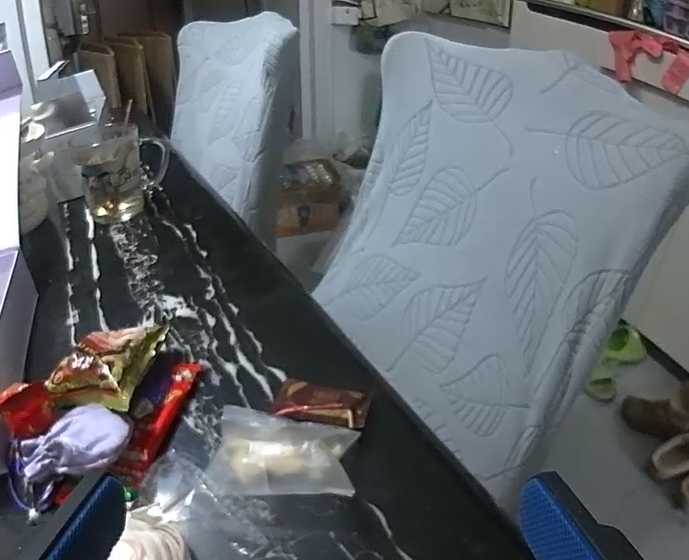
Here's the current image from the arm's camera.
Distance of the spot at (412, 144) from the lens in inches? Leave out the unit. 24.1
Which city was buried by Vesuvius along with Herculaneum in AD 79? Pompeii
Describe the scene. A black table with white marble-like veins holds a clear mug, a pile of shiny packets, a small pale purple pouch and a translucent bag. Two chairs with pale leaf-patterned covers stand beside it. Shoes, including a bright green pair, are on the floor at the right.
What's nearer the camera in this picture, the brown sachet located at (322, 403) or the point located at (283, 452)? point located at (283, 452)
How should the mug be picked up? Grip it by its handle and keep it upright so the liquid inside doesn't spill.
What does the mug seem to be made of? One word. Glass
